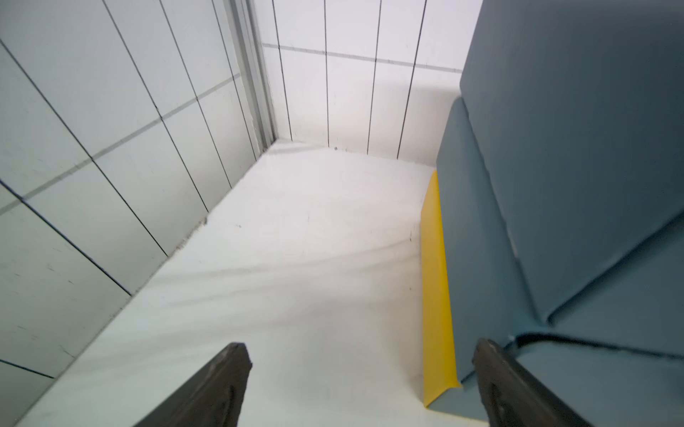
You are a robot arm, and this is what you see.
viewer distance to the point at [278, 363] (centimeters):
19.7
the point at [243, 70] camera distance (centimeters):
39.0
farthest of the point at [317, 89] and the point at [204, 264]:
point at [317, 89]
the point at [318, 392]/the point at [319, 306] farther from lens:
point at [319, 306]
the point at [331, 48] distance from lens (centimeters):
36.9
